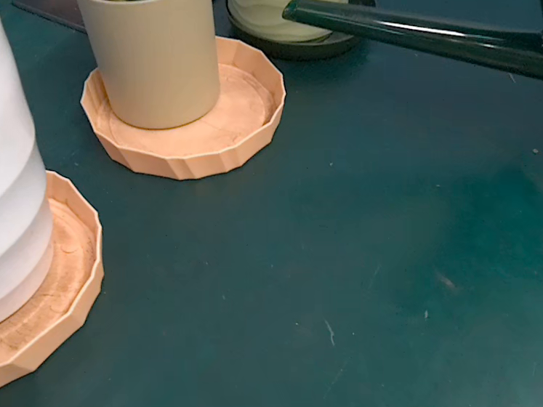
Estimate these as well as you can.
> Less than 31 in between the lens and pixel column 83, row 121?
yes
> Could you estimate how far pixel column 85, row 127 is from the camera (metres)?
approx. 0.357 m
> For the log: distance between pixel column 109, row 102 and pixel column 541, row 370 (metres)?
approx. 0.318 m
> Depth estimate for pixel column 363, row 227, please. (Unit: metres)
approx. 0.298 m
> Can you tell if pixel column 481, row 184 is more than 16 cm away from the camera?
yes
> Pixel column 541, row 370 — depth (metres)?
approx. 0.234 m
